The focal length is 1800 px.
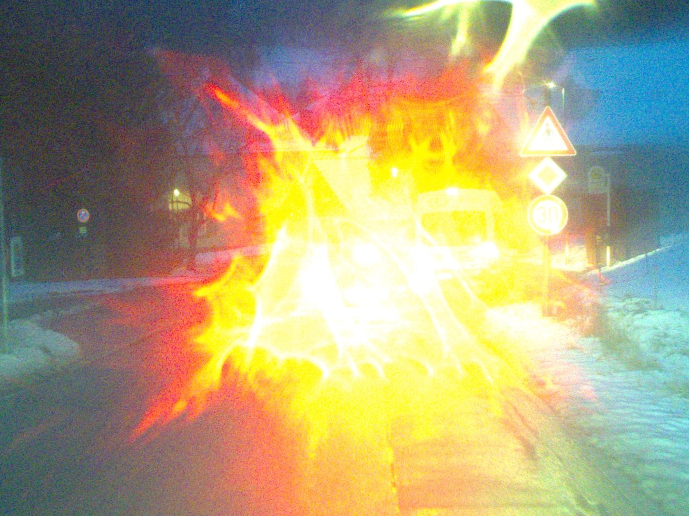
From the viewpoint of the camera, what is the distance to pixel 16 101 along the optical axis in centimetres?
2776

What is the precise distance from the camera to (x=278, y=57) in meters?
63.4

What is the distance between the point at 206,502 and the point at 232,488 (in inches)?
23.1

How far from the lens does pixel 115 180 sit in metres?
62.1

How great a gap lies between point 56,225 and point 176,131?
1597cm

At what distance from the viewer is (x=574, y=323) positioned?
2665 centimetres

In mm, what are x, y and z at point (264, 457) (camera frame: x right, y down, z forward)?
(-561, 1384, 12608)

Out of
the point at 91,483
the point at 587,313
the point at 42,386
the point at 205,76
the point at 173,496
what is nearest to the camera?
the point at 173,496

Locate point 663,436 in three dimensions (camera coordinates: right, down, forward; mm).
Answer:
(2359, 1315, 13294)

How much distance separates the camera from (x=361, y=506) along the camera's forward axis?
10.2 m

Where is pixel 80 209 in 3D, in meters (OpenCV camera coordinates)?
(-8.66, -1.59, 59.51)

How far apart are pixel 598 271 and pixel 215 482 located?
16.2 metres

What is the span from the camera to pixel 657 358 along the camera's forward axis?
19211 millimetres

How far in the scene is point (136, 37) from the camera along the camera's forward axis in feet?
186

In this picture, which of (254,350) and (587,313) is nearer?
(254,350)

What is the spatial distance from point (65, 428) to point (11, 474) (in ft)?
10.5

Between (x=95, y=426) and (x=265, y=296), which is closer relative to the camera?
(x=95, y=426)

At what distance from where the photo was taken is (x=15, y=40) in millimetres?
27144

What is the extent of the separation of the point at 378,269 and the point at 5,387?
4.68 meters

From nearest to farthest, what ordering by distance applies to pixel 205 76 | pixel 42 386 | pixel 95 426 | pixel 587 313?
pixel 95 426 < pixel 42 386 < pixel 587 313 < pixel 205 76

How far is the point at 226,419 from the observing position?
15.1 metres

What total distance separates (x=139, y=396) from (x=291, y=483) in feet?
22.5

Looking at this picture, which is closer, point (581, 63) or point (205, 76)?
point (581, 63)
